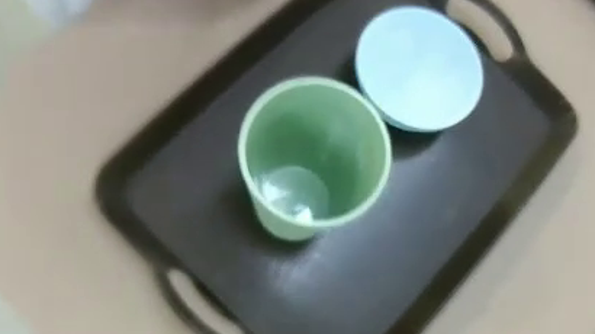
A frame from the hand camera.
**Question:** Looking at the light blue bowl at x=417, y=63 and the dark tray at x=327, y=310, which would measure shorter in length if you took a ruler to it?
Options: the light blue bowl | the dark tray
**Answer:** the light blue bowl

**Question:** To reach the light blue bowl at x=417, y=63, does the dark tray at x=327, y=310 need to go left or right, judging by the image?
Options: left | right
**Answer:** right

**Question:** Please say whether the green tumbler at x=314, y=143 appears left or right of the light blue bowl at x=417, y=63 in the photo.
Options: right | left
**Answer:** left

